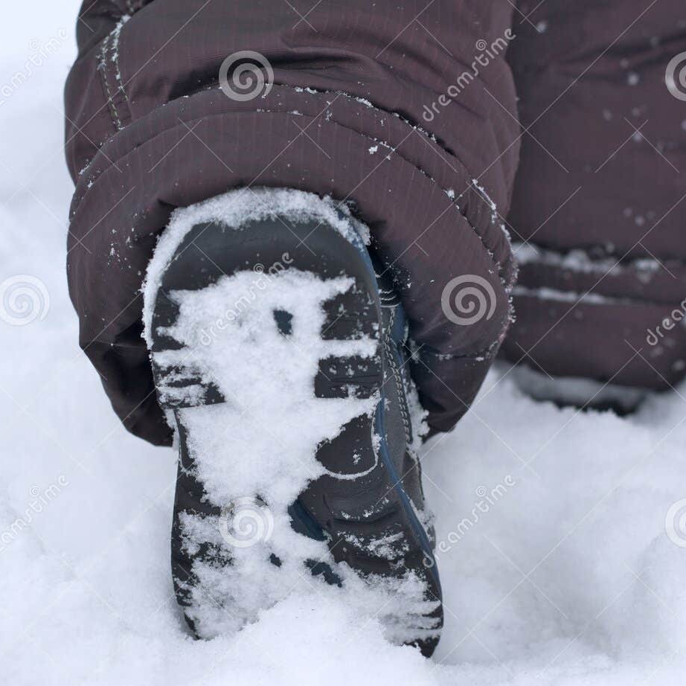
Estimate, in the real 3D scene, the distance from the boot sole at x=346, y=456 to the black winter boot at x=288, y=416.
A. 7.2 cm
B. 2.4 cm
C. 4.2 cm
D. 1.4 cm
B. 2.4 cm

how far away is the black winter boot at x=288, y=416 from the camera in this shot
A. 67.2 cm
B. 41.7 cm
B. 41.7 cm

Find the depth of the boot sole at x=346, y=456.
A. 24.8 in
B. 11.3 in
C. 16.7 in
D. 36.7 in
C. 16.7 in

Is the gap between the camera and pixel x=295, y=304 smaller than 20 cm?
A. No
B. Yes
A. No

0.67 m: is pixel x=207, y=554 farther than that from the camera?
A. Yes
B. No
B. No

